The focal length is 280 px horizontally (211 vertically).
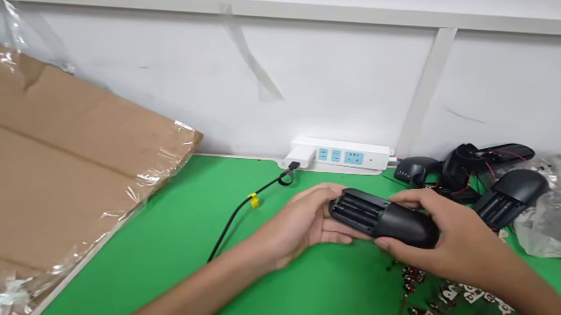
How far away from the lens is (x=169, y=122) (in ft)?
1.507

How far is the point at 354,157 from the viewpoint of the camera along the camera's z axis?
0.492 metres

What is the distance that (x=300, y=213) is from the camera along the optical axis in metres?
0.299

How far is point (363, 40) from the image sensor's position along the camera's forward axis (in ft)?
1.185

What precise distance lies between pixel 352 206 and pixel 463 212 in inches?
5.00

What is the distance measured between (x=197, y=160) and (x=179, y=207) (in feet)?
0.350

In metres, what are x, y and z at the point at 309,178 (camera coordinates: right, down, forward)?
(0.054, 0.050, 0.497)

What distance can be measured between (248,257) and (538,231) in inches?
15.49

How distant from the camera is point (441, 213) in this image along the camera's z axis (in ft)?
0.848

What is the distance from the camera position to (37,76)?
1.456ft

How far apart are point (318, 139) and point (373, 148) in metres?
0.102

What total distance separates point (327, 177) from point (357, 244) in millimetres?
163

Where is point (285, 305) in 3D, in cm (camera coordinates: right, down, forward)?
(0.8, 21.0, 31.8)

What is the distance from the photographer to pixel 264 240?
28.6cm

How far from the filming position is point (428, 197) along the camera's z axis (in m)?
0.274

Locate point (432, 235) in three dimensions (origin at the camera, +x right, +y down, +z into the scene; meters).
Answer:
(0.165, 0.115, 0.286)

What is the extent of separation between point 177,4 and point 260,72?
146 mm

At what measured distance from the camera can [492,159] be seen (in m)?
0.424
